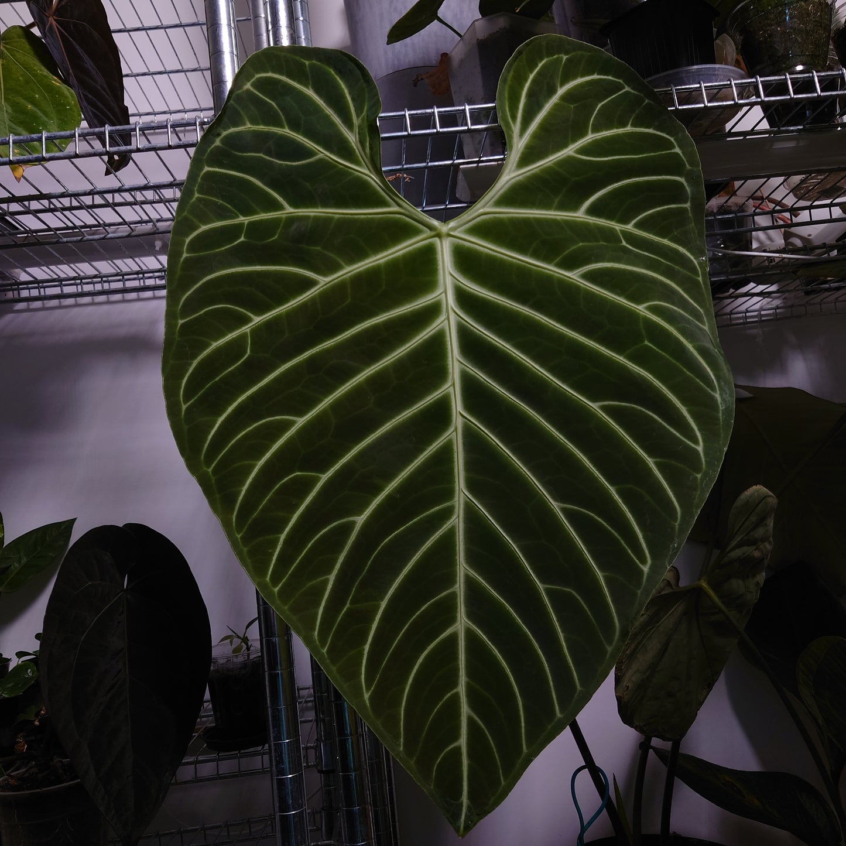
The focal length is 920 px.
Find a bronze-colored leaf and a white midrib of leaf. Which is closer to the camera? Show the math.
Bronze-colored leaf: pixel (693, 629), depth: about 77.1 cm
White midrib of leaf: pixel (459, 493), depth: about 54.5 cm
Compare the depths: 54.5 < 77.1
Closer to the camera: white midrib of leaf
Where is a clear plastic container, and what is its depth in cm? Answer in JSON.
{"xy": [695, 96], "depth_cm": 77.5}
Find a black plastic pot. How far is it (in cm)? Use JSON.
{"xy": [237, 702], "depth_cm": 88.2}
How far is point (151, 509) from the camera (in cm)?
102.5
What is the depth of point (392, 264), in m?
0.579
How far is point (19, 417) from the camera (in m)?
1.034
